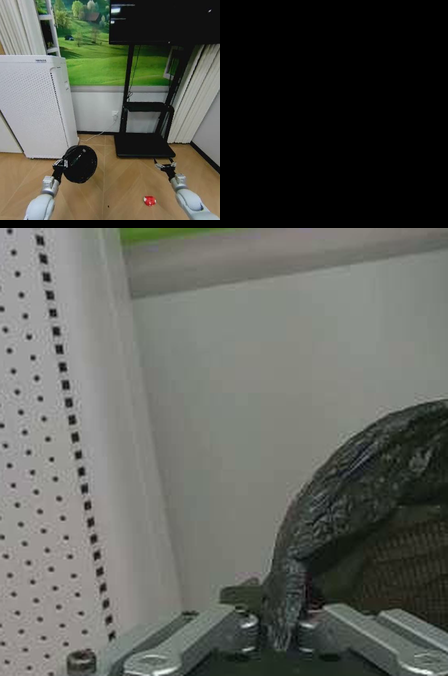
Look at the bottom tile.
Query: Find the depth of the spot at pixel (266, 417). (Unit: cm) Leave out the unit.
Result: 102.8
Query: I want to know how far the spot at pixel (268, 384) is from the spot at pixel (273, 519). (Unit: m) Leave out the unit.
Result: 0.226
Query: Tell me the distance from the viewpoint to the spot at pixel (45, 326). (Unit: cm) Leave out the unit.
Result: 48.6
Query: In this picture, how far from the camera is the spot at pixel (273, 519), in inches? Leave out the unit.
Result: 41.4
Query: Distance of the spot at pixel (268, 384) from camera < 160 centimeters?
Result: Yes.
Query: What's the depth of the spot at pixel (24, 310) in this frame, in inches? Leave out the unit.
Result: 19.1
